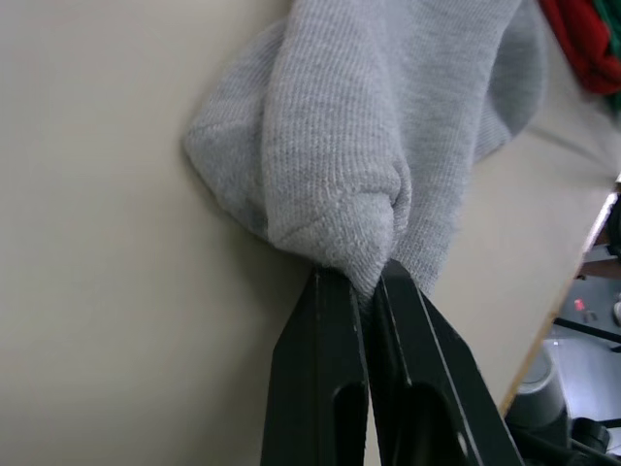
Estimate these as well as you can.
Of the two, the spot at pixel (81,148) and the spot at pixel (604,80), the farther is the spot at pixel (604,80).
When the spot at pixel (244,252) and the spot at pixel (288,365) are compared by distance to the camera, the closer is the spot at pixel (288,365).
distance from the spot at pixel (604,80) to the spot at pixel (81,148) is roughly 0.31 metres
